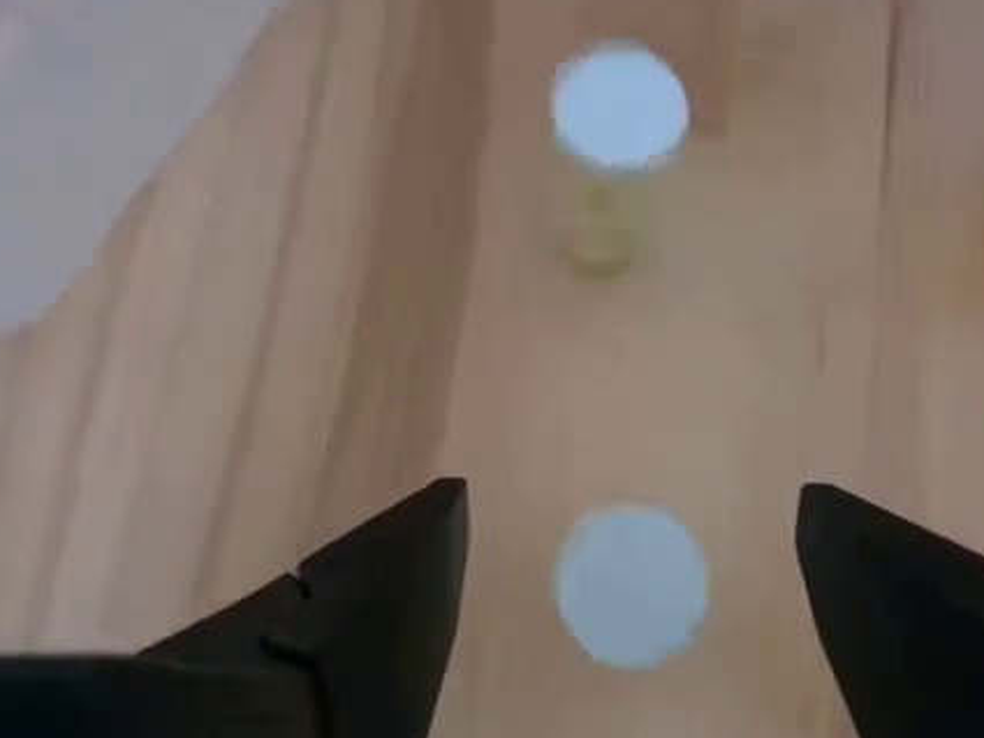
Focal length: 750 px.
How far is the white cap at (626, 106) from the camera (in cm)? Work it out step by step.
Real span ≈ 2.5 cm
Opposite edges: (554, 106), (686, 106)
Span in pixels = 686 - 554 = 132 px
Distance = focal length × real span / span in pixels = 750 × 2.5 / 132 = 14.2 cm
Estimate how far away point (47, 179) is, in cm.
18.3
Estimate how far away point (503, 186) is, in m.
0.194
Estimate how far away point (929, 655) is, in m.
0.075
